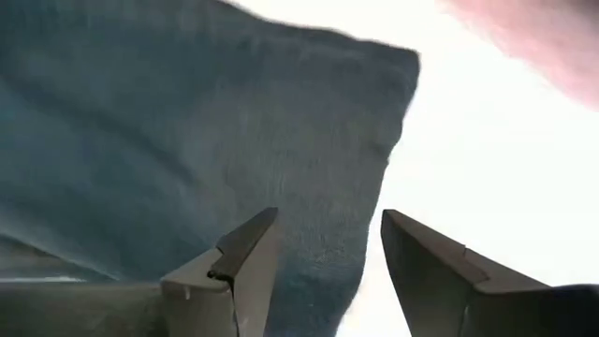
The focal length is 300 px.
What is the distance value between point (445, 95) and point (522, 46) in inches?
2.78

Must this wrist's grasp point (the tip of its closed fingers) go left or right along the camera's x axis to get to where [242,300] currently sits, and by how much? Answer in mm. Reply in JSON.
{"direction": "left", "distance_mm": 23}

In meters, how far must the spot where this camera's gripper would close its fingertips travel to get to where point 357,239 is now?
0.11

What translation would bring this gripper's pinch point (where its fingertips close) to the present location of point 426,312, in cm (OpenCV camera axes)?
(2.1, 1.7, -3.4)

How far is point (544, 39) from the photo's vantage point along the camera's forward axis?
0.23 metres

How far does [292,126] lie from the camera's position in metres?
0.23

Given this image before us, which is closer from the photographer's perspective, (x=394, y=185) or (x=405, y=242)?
(x=405, y=242)

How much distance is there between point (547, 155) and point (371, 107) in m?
0.13

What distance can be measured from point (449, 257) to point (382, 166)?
156 mm

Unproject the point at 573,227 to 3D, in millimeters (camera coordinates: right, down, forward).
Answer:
(180, 38, 198)

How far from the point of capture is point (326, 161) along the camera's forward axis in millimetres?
220

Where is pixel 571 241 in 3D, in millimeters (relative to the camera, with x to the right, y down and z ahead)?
(177, 47, 196)

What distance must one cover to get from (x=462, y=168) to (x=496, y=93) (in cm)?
6.5

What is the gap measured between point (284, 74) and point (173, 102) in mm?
89

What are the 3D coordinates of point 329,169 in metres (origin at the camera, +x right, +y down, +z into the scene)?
(0.021, 0.000, 0.219)

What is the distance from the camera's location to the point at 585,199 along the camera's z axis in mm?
201

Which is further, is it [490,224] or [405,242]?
[490,224]

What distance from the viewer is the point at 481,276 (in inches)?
2.38

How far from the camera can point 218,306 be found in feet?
0.17

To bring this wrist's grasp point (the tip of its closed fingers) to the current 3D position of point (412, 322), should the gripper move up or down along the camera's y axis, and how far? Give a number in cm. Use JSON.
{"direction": "down", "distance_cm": 2.4}

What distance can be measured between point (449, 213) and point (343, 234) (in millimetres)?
76

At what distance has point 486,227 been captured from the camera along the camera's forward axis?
0.20m

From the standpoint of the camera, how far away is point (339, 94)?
233 millimetres

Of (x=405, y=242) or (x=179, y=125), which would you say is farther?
(x=179, y=125)

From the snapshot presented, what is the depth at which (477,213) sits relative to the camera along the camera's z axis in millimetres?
208
